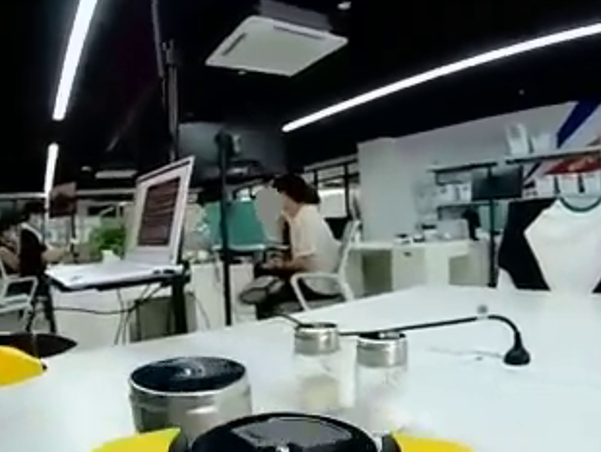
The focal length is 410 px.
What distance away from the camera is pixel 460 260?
12.077 feet

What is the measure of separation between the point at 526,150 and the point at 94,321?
4.941 m

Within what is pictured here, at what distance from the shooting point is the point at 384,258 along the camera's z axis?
3636mm

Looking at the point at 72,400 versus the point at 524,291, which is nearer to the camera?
the point at 72,400

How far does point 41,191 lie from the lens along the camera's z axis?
172.08 inches

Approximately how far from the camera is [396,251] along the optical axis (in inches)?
138.02

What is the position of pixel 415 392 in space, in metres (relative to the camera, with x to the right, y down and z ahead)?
(0.128, 0.181, 0.412)

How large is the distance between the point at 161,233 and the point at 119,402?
0.566 metres

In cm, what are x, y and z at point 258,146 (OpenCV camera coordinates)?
(-23.2, -45.0, 228.4)

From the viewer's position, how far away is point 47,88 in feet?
11.521

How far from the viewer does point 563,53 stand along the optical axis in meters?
3.621

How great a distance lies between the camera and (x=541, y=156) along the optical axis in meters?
4.409

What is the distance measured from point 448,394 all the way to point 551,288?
75.2 cm

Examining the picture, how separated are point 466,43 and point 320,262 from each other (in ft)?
9.360

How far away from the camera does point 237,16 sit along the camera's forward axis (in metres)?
2.843

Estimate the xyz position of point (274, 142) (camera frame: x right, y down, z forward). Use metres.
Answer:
(-0.149, -0.482, 2.338)

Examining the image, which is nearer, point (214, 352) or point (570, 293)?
point (214, 352)

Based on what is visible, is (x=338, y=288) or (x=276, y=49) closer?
(x=338, y=288)

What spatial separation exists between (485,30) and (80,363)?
4.069m

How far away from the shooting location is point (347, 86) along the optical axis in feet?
15.230

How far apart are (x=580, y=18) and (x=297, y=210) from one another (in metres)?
3.269

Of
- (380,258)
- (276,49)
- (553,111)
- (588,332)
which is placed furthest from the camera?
(553,111)

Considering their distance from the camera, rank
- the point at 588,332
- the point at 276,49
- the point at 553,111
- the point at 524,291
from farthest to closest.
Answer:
the point at 553,111, the point at 276,49, the point at 524,291, the point at 588,332
